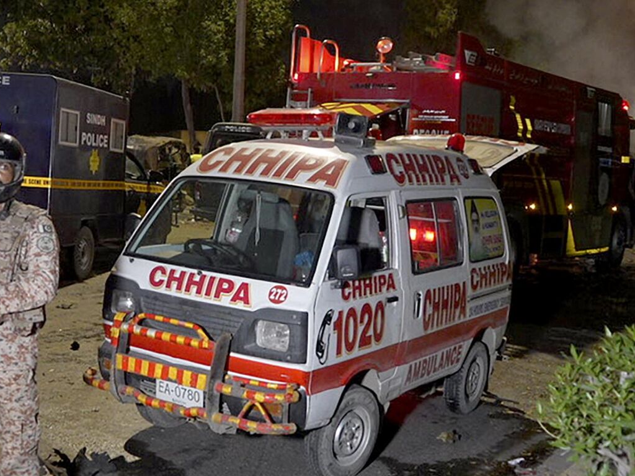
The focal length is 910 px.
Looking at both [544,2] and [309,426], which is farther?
[544,2]

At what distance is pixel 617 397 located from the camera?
12.4 feet

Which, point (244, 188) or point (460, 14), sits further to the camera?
point (460, 14)

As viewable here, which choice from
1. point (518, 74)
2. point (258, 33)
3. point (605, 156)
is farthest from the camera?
point (258, 33)

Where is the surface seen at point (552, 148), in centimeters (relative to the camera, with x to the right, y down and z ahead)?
(337, -129, 1335)

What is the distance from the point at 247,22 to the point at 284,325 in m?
24.4

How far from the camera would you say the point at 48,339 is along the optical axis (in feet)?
28.3

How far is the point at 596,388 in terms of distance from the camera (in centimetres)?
383

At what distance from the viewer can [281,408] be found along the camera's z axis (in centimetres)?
480

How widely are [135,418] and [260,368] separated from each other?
5.79ft

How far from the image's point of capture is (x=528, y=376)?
849 cm

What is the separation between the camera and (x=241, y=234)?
590 cm

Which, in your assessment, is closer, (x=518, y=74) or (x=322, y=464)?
(x=322, y=464)

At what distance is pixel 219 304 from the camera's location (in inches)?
200

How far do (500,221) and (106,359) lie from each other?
3.37 m

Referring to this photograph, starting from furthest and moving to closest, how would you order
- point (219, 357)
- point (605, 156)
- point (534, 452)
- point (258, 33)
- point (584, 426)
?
point (258, 33) → point (605, 156) → point (534, 452) → point (219, 357) → point (584, 426)

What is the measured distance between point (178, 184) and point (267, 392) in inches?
67.4

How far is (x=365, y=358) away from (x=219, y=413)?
3.18 feet

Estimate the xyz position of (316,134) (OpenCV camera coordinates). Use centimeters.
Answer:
(-1, -127, 1127)

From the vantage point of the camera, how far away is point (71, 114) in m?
11.5

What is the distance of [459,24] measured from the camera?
33955mm

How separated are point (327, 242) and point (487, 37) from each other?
30378mm

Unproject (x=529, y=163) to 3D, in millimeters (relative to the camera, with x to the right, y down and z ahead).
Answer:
(2850, -1000, 12500)
